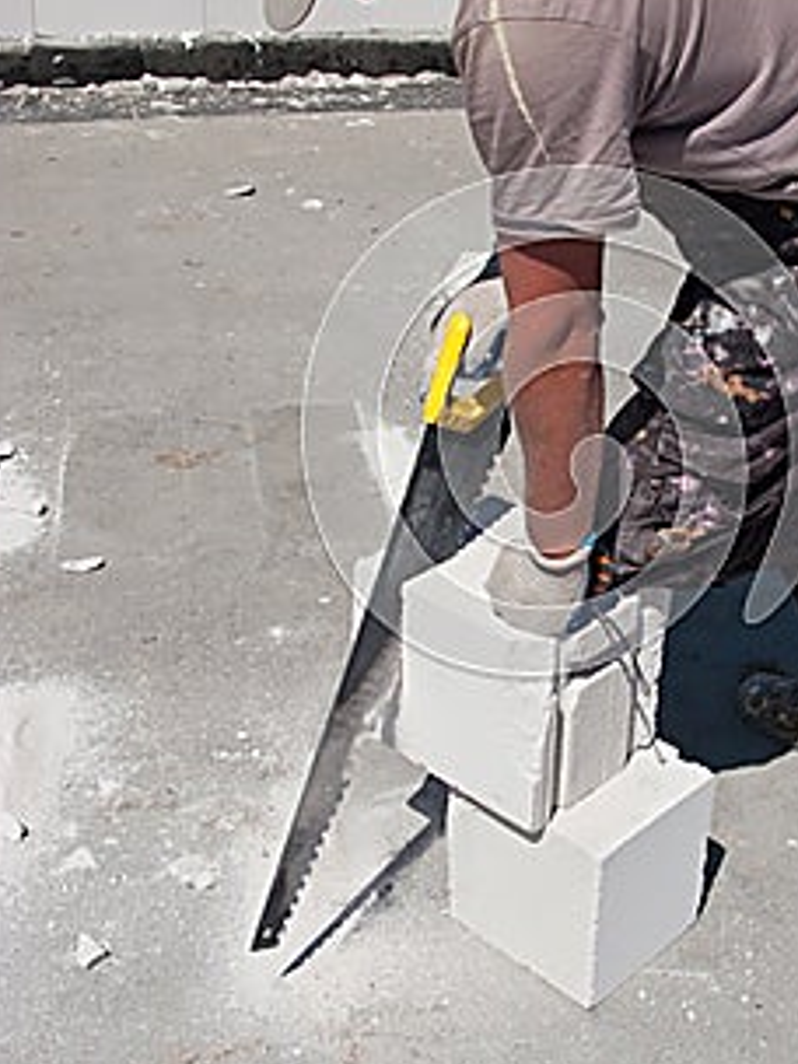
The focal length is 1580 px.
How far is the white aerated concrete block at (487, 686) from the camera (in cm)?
184.3
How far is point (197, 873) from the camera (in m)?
2.115
